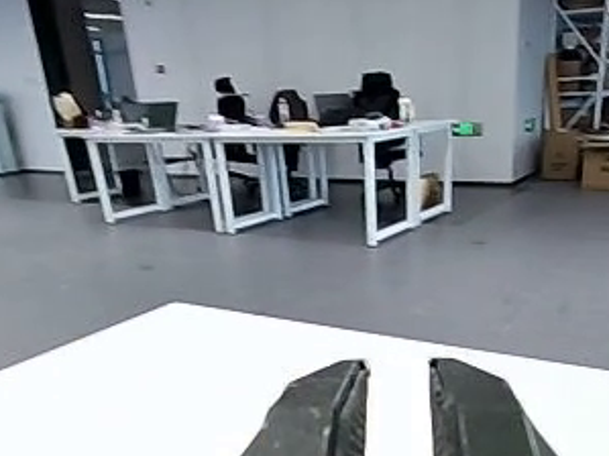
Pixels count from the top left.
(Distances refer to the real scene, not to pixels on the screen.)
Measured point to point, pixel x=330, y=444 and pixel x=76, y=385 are 22.8 inches apart.
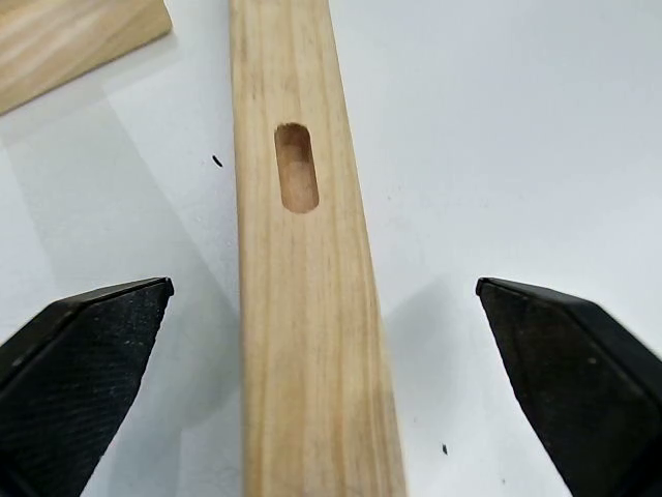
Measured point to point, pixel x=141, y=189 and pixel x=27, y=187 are 1.9 inches apart.
